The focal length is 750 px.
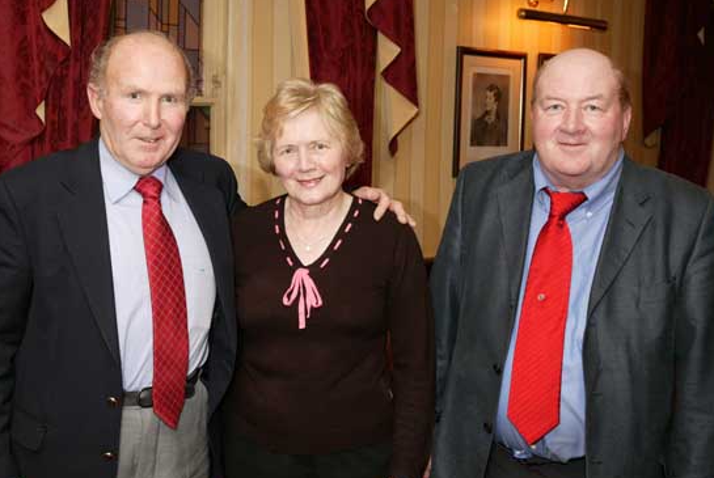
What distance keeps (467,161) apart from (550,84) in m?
2.78

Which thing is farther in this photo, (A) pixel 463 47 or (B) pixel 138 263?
(A) pixel 463 47

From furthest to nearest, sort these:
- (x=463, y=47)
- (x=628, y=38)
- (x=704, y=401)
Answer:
(x=628, y=38), (x=463, y=47), (x=704, y=401)

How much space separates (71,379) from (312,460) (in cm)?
64

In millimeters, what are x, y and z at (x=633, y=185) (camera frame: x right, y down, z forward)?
(679, -132, 1851)

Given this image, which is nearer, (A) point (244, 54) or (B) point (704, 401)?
(B) point (704, 401)

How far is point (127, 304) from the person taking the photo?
1.81m

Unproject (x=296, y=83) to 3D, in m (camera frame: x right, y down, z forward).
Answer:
(-0.16, -0.42, 2.02)

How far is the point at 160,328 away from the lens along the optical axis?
1826 mm

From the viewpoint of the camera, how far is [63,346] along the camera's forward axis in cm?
177

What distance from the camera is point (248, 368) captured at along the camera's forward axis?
79.3 inches

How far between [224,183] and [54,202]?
626mm

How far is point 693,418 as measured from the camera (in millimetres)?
1787

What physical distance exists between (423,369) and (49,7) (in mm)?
2039

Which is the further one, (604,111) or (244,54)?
(244,54)

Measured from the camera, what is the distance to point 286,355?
195cm

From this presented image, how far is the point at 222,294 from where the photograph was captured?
1979 millimetres

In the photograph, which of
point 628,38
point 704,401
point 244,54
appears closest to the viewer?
point 704,401

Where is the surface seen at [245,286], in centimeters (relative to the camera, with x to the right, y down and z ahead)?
(-30, 13, 203)

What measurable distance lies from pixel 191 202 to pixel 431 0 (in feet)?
8.94

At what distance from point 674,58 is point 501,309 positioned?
13.7ft

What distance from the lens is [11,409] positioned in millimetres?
1817

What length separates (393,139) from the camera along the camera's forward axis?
4048 millimetres
